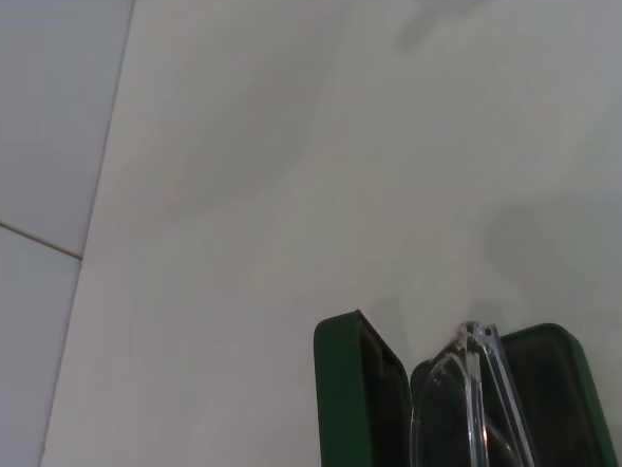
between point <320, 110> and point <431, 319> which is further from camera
point <320, 110>

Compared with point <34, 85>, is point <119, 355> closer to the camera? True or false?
true

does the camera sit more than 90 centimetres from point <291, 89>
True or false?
false

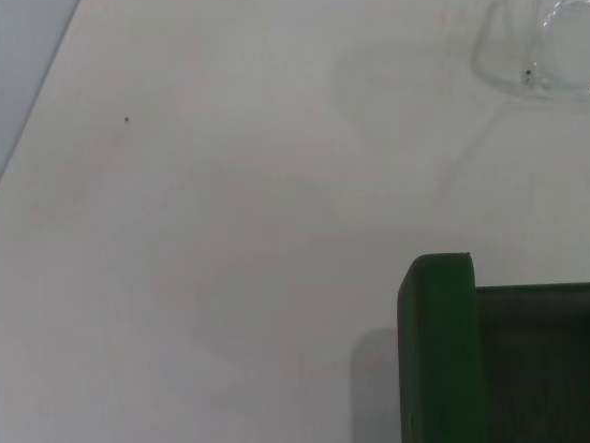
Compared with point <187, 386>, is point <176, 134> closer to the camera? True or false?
false

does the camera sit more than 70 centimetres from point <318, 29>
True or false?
false

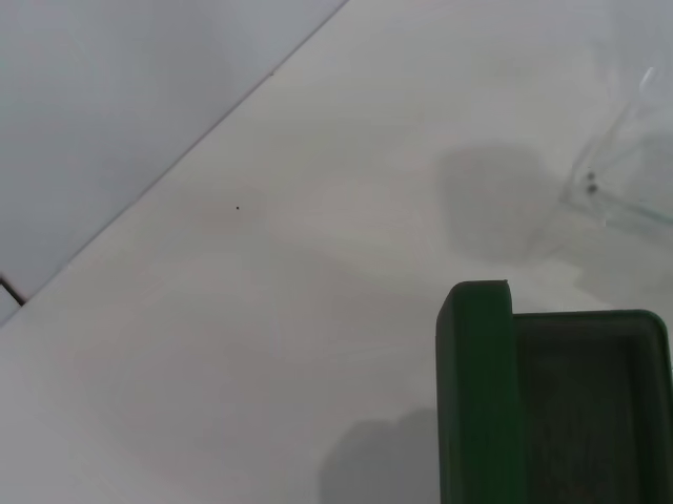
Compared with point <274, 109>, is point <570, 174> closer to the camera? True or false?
true

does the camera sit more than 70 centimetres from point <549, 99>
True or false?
false

